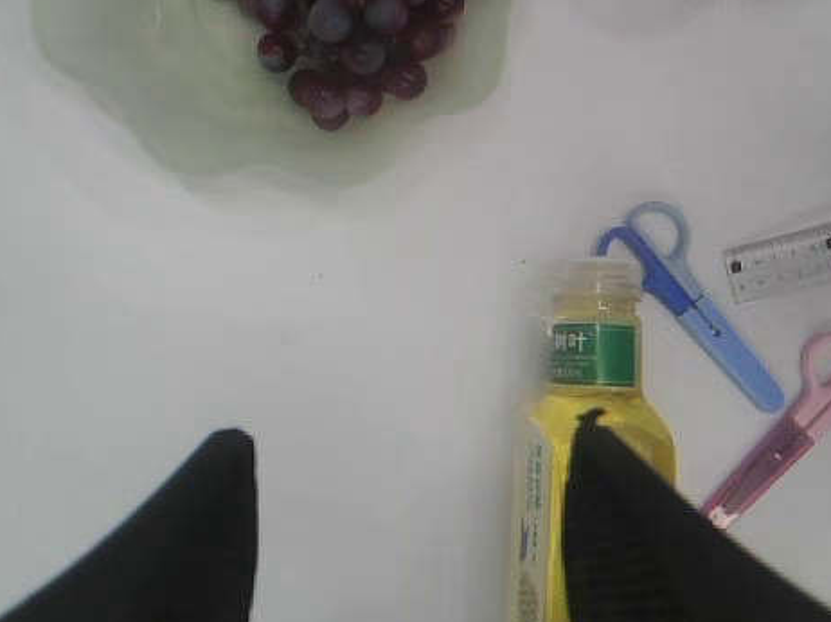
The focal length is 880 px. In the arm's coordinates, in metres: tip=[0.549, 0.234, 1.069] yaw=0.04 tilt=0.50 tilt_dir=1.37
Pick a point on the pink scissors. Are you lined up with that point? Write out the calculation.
Pink scissors: at (817, 412)
Spot straight below the gripper: (319, 396)
Error right in the image ≈ 0.252 m
Error up in the image ≈ -0.005 m
Image right, in the arm's axes = (cos(yaw), sin(yaw)) = (cos(0.04), sin(0.04)) = (0.999, 0.040)
Image up, in the arm's axes = (-sin(yaw), cos(yaw)) = (-0.040, 0.999)
Move = error right × image right + error up × image up = 0.252 × (0.999, 0.040) + (-0.005) × (-0.040, 0.999) = (0.252, 0.005) m
New position = tip + move = (0.549, 0.234) + (0.252, 0.005) = (0.801, 0.239) m
Length of the move = √(0.252² + 0.005²) = 0.252 m
Lined up (within 0.02 m)? 0.252 ≥ 0.02, so no
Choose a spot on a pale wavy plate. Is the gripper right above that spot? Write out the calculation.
Pale wavy plate: at (126, 18)
Spot straight below the gripper: (319, 396)
Error right in the image ≈ -0.093 m
Error up in the image ≈ 0.175 m
Image right, in the arm's axes = (cos(yaw), sin(yaw)) = (cos(0.04), sin(0.04)) = (0.999, 0.040)
Image up, in the arm's axes = (-sin(yaw), cos(yaw)) = (-0.040, 0.999)
Move = error right × image right + error up × image up = -0.093 × (0.999, 0.040) + 0.175 × (-0.040, 0.999) = (-0.100, 0.171) m
New position = tip + move = (0.549, 0.234) + (-0.100, 0.171) = (0.449, 0.405) m
Length of the move = √((-0.100)² + 0.171²) = 0.198 m
Lined up (within 0.02 m)? 0.198 ≥ 0.02, so no
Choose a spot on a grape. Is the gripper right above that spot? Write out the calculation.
Grape: at (385, 13)
Spot straight below the gripper: (319, 396)
Error right in the image ≈ 0.020 m
Error up in the image ≈ 0.160 m
Image right, in the arm's axes = (cos(yaw), sin(yaw)) = (cos(0.04), sin(0.04)) = (0.999, 0.040)
Image up, in the arm's axes = (-sin(yaw), cos(yaw)) = (-0.040, 0.999)
Move = error right × image right + error up × image up = 0.020 × (0.999, 0.040) + 0.160 × (-0.040, 0.999) = (0.014, 0.161) m
New position = tip + move = (0.549, 0.234) + (0.014, 0.161) = (0.563, 0.395) m
Length of the move = √(0.014² + 0.161²) = 0.162 m
Lined up (within 0.02 m)? 0.162 ≥ 0.02, so no
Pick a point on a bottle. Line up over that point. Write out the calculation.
Bottle: at (594, 373)
Spot straight below the gripper: (319, 396)
Error right in the image ≈ 0.120 m
Error up in the image ≈ 0.013 m
Image right, in the arm's axes = (cos(yaw), sin(yaw)) = (cos(0.04), sin(0.04)) = (0.999, 0.040)
Image up, in the arm's axes = (-sin(yaw), cos(yaw)) = (-0.040, 0.999)
Move = error right × image right + error up × image up = 0.120 × (0.999, 0.040) + 0.013 × (-0.040, 0.999) = (0.119, 0.018) m
New position = tip + move = (0.549, 0.234) + (0.119, 0.018) = (0.668, 0.252) m
Length of the move = √(0.119² + 0.018²) = 0.120 m
Lined up before the move (within 0.02 m)? 0.120 ≥ 0.02, so no
